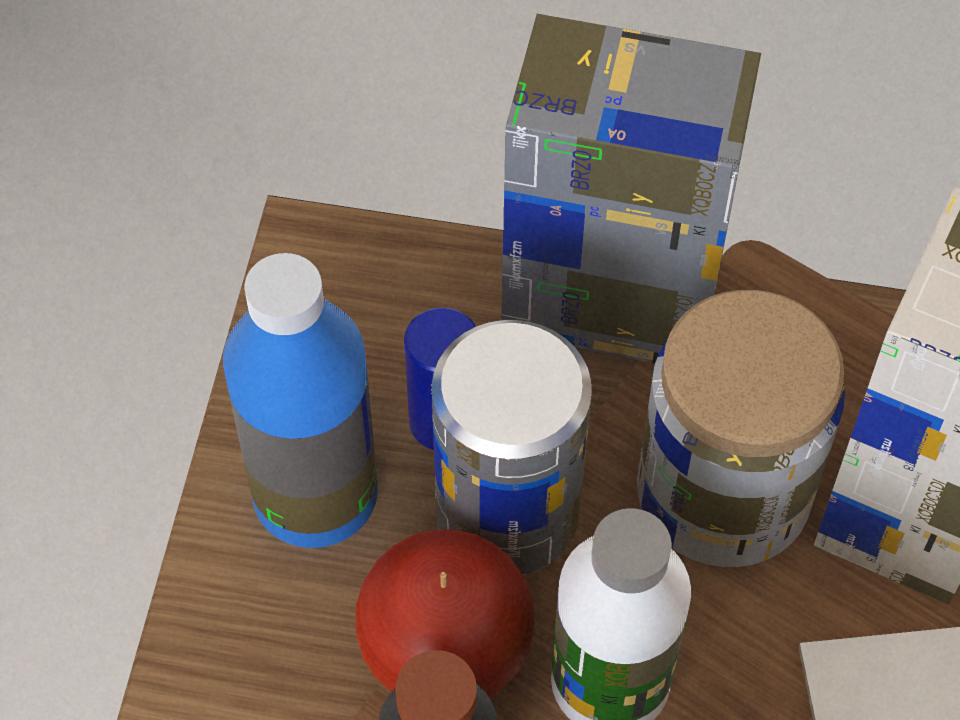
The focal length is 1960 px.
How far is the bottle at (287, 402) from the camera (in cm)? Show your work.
True span ≈ 5.7 cm
Opposite edges: (233, 413), (368, 386)
Apparent span = √((368 − 233)² + (413 − 386)²) = 138 px
Depth = focal length × true span ÷ apparent span = 1960 × 5.7 ÷ 138 = 81.0 cm
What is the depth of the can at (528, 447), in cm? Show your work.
True span ≈ 6.5 cm
Opposite edges: (433, 438), (585, 453)
Apparent span = √((585 − 433)² + (453 − 438)²) = 153 px
Depth = focal length × true span ÷ apparent span = 1960 × 6.5 ÷ 153 = 83.3 cm
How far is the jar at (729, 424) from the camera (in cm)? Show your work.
True span ≈ 7.9 cm
Opposite edges: (649, 398), (827, 457)
Apparent span = √((827 − 649)² + (457 − 398)²) = 188 px
Depth = focal length × true span ÷ apparent span = 1960 × 7.9 ÷ 188 = 82.4 cm
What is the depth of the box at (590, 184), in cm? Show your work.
True span ≈ 9.8 cm
Opposite edges: (505, 168), (730, 212)
Apparent span = √((730 − 505)² + (212 − 168)²) = 229 px
Depth = focal length × true span ÷ apparent span = 1960 × 9.8 ÷ 229 = 83.9 cm
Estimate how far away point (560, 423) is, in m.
0.80
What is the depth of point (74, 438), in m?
1.94
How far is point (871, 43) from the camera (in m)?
2.19
